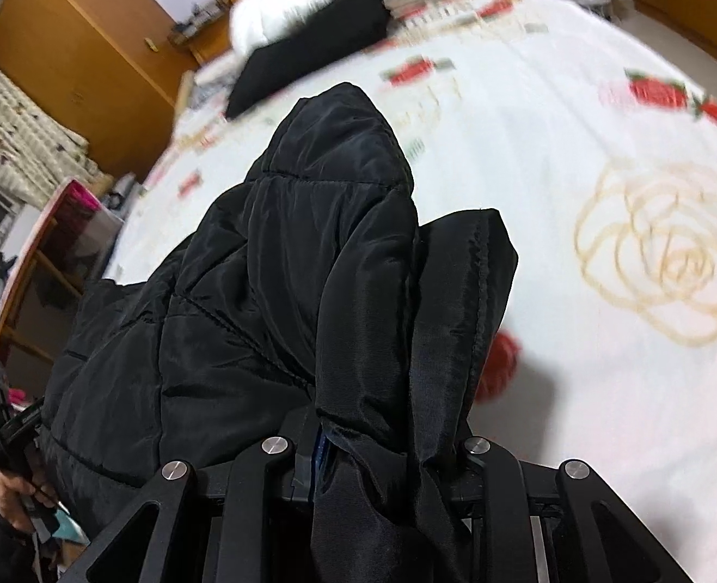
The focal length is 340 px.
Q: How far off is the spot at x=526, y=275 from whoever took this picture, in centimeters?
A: Close to 21.8 centimeters.
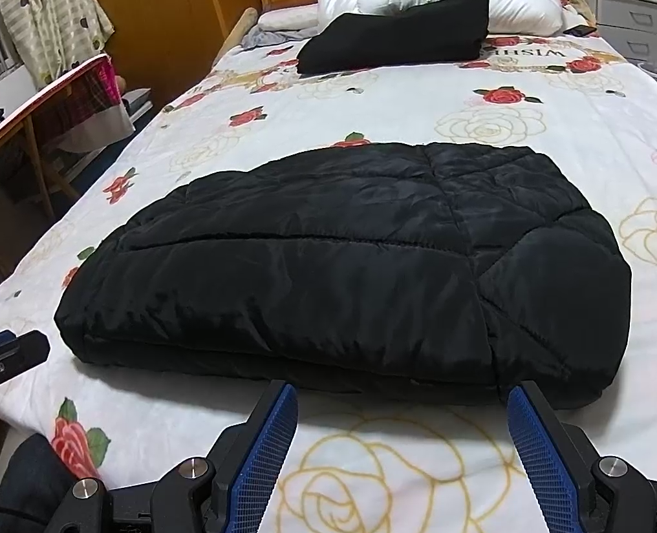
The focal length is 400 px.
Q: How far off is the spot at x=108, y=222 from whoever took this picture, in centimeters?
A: Close to 71.4 centimeters.
